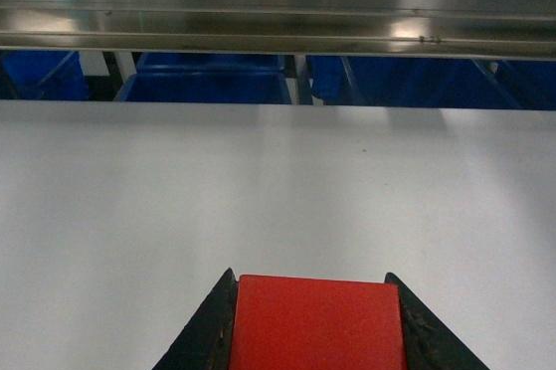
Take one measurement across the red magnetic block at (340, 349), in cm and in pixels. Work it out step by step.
True size ≈ 3.3 cm
Endpoints: (232, 349), (403, 349)
Size in pixels = 403 - 232 = 171 px
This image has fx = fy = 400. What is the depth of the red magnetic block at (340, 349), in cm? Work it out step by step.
Depth = focal length · true size / size in pixels = 400 · 3.3 / 171 = 7.7 cm
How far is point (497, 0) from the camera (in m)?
0.297
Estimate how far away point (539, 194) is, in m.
0.359
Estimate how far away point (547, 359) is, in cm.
26.8
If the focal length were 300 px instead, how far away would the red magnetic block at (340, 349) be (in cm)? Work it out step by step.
Depth = focal length · true size / size in pixels = 300 · 3.3 / 171 = 5.8 cm
